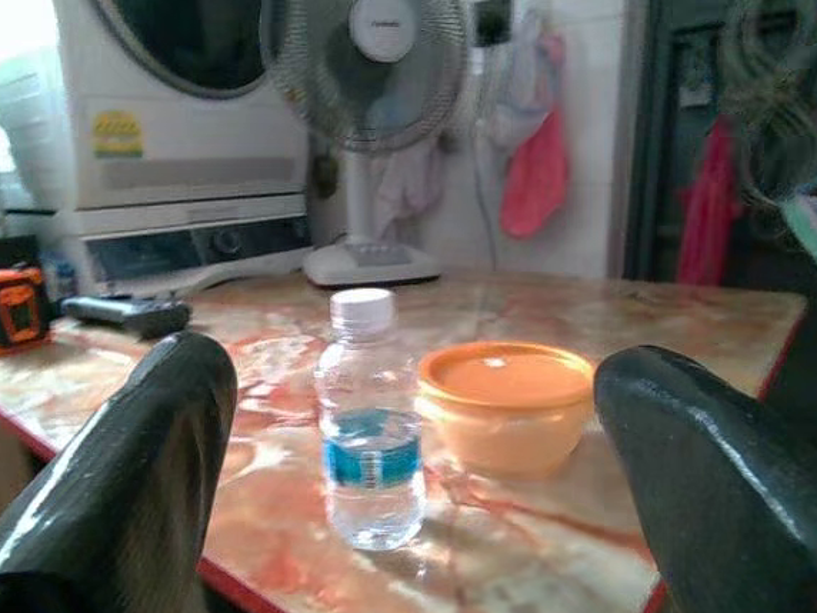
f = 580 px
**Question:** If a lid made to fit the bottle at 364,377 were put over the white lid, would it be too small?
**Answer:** no

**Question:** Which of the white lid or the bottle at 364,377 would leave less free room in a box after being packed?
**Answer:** the bottle

